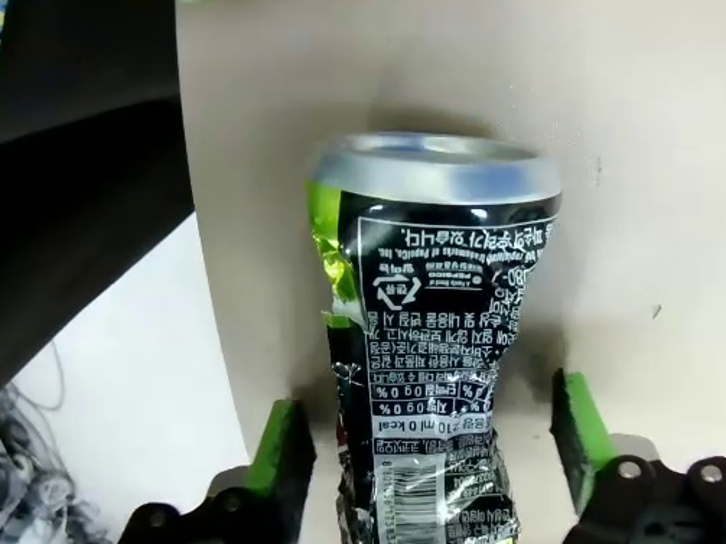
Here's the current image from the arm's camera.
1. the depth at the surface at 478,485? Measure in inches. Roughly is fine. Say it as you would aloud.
five inches
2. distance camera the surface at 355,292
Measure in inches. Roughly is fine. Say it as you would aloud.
four inches
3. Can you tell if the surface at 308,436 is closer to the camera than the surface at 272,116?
no
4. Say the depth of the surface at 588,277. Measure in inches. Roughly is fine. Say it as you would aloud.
five inches
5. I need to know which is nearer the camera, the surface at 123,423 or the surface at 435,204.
the surface at 435,204
